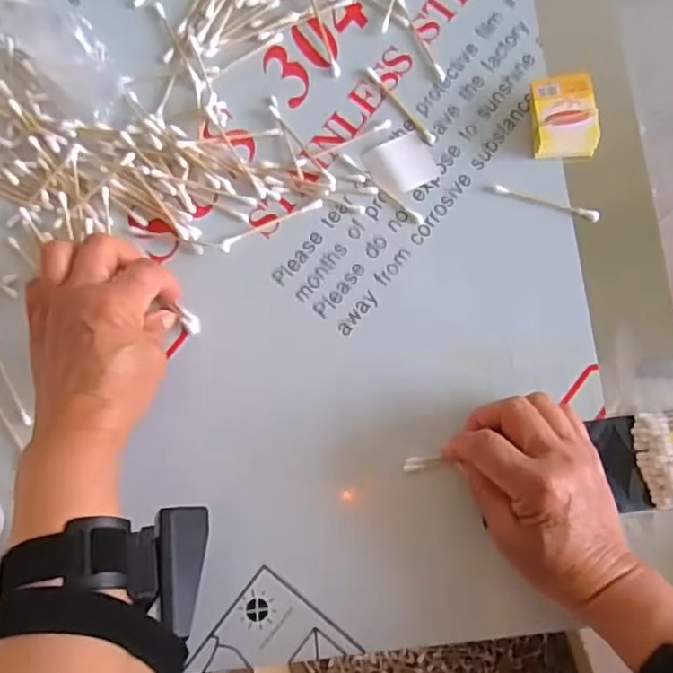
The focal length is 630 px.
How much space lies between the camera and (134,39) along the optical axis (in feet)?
1.558

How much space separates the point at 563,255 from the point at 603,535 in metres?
0.182

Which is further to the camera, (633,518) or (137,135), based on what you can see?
(137,135)

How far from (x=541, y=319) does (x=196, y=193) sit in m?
0.252

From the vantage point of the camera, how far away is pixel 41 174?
1.500 feet

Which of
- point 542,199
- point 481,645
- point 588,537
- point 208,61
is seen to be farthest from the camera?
point 481,645

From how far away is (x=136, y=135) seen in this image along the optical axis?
0.451 m

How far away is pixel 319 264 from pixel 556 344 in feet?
0.552

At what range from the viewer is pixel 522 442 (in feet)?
1.162

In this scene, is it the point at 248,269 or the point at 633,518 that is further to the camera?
the point at 248,269

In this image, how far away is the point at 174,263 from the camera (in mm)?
441

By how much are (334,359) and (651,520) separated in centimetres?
22.7

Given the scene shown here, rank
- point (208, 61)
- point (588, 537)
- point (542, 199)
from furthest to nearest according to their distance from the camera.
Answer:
point (208, 61) → point (542, 199) → point (588, 537)

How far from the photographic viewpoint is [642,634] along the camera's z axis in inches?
12.00

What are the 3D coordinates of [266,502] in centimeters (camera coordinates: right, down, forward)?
(-4.7, 11.2, 42.4)

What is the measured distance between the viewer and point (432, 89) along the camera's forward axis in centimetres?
44.8

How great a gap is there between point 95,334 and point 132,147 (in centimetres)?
16.0

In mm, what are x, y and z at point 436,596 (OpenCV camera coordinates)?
(64, 166, 394)

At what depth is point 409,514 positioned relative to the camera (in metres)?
0.409

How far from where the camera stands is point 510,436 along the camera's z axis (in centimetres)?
35.9

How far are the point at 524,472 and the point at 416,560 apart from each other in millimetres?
111

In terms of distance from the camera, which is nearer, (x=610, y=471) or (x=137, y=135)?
(x=610, y=471)

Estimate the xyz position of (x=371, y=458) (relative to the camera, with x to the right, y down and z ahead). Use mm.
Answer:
(24, 82, 420)
